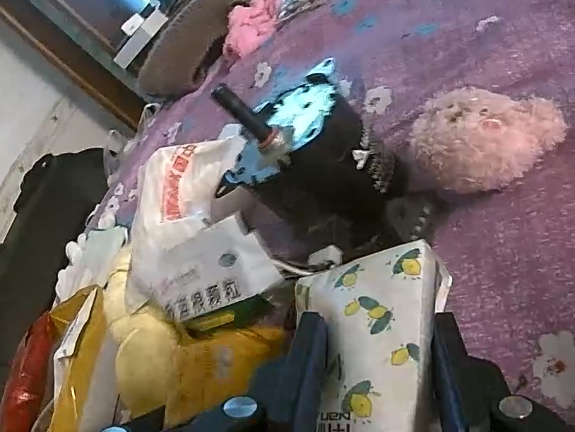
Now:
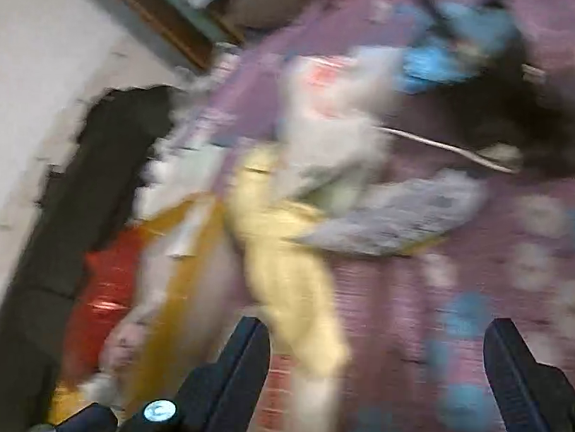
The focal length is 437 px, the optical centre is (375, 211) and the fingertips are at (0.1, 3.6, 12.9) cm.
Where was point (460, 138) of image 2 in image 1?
[297, 240]
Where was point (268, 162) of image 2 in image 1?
[129, 264]
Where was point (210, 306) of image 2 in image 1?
[99, 407]
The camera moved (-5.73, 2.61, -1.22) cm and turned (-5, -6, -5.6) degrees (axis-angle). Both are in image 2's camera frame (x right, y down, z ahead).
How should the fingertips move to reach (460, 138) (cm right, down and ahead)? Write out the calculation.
Same point in image 1: (297, 240)
Lens distortion: small
Corrected for the turn = (297, 240) rotated by (5, 6, 5.6) degrees = (343, 196)
Disparity in x = 343 - 460 = -117 px
Pixels from centre = 343 - 375 = -32 px
Depth = (focal length · move right - pixels from centre · move ahead) / disparity = (437 · (-5.73) - (-32) · (-1.22)) / (-117) = (-2504.01 - 39.04) / (-117) = -2543.05 / (-117) = 21.7 cm
Right of the camera = (x - centre x) · depth / focal length = (460 - 375) · 21.7 / 437 = 4.2 cm
Down from the camera = (y - centre y) · depth / focal length = (138 - 211) · 21.7 / 437 = -3.6 cm
Offset = (right, down, depth) - fingertips = (4.2, -3.6, 21.7) - (0.1, 3.6, 12.9) = (4.1, -7.2, 8.8) cm
Between the fingers? no
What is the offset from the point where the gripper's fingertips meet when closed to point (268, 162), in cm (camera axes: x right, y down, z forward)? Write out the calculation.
Same point in image 1: (129, 264)
Lens distortion: too large to triangulate
Depth ≈ 25.4 cm
Right of the camera ≈ -6.4 cm
Down from the camera ≈ -2.9 cm
Offset = (right, down, depth) - fingertips = (-6.4, -2.9, 25.4) - (0.1, 3.6, 12.9) = (-6.5, -6.5, 12.5) cm
Between the fingers? no
